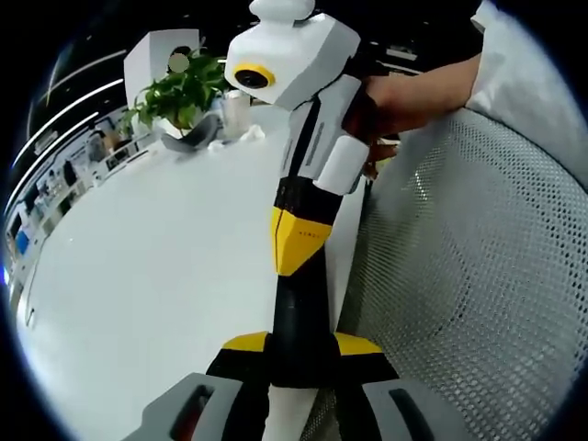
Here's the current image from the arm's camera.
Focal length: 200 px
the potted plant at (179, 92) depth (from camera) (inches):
13.2
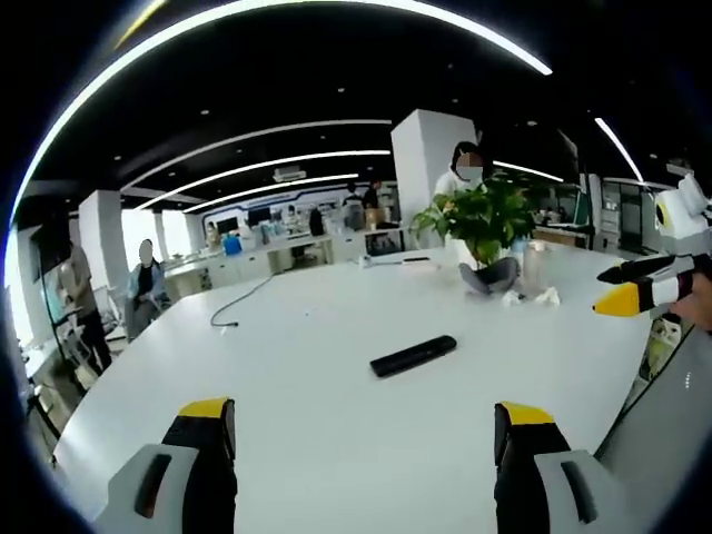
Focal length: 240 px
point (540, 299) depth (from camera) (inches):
18.4
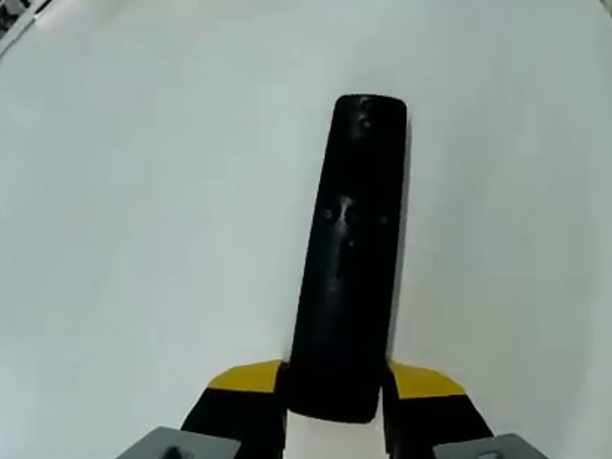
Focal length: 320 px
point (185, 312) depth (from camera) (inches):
5.8
